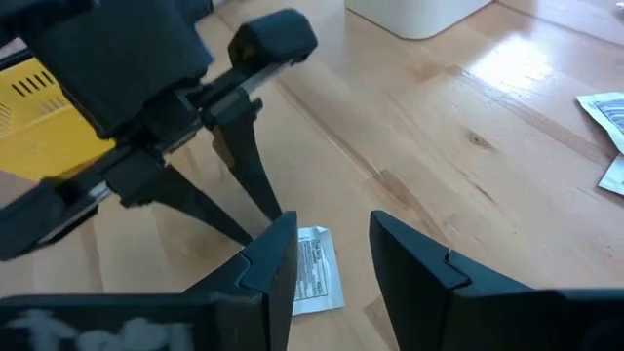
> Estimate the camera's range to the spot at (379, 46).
29.2 cm.
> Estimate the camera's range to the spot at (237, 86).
16.9 cm.
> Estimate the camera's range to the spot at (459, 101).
23.4 cm.
